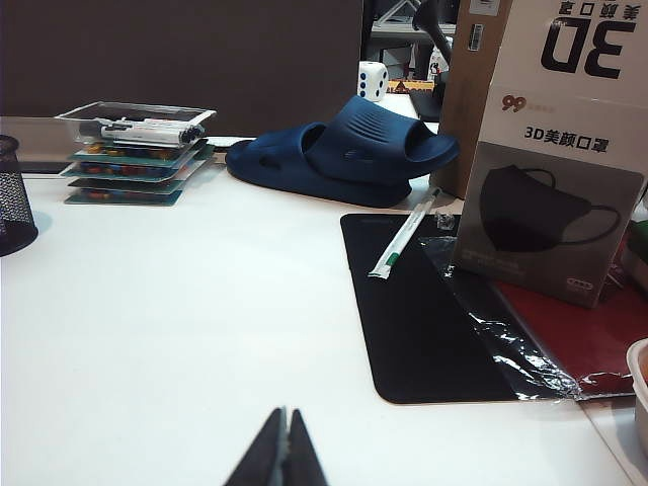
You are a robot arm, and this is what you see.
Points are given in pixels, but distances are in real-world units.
Q: How far do you reckon pixel x=467, y=282 is from pixel x=17, y=112?
A: Just about 71.6 cm.
Q: I need to know which of pixel x=615, y=26 and the mask box at x=552, y=172 is farther from the camera.
A: The mask box at x=552, y=172 is farther.
Q: Seen from the camera, which is farther off, the black mat at x=425, y=315 or pixel x=136, y=466?
A: I'd go with the black mat at x=425, y=315.
Q: Find the distance between pixel x=11, y=309 and the camera.
A: Its depth is about 37.1 cm.
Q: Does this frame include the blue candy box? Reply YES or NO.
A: NO
